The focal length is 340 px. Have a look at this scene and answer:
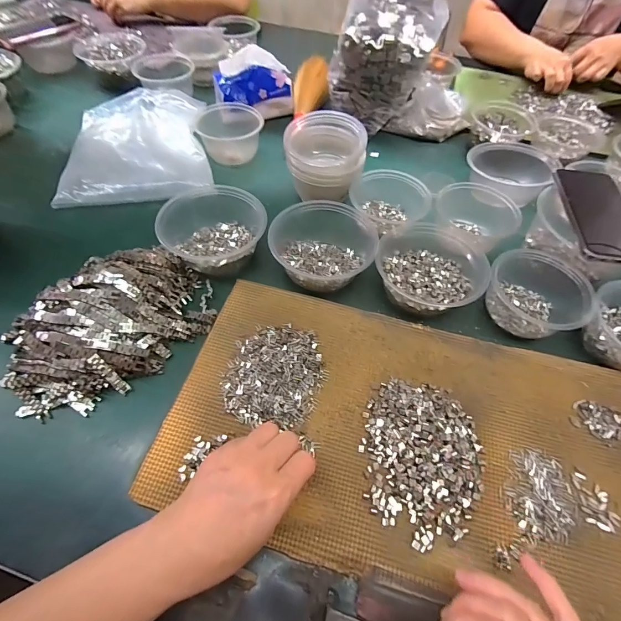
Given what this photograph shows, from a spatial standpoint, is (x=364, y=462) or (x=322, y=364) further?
(x=322, y=364)

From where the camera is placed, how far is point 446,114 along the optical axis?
643 mm

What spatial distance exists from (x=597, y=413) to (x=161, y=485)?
1.475 ft

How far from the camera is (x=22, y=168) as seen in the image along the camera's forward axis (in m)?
0.557

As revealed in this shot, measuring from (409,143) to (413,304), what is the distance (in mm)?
417

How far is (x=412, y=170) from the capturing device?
61.0cm

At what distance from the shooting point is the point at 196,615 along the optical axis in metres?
0.267

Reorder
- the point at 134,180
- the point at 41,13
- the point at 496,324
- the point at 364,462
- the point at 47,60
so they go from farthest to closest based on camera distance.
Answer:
the point at 41,13 → the point at 47,60 → the point at 134,180 → the point at 496,324 → the point at 364,462

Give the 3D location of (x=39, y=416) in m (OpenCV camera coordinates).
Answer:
(-0.275, 0.107, 0.343)

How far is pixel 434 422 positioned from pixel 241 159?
0.516m

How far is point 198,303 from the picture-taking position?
425 millimetres

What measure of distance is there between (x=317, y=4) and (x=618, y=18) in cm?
131.3

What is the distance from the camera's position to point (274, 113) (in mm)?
663

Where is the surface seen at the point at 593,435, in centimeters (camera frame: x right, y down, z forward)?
(29.4, 13.0, 35.3)

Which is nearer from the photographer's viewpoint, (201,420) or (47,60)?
(201,420)

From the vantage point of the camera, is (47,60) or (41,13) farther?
(41,13)

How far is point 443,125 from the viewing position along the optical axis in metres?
0.648

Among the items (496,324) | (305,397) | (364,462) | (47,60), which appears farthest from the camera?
(47,60)

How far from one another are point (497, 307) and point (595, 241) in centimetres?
15.1

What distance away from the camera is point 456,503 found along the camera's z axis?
31.0cm

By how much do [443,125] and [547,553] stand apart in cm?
66.8

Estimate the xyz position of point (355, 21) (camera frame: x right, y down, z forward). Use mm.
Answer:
(73, -468, 550)

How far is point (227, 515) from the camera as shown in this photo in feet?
0.762
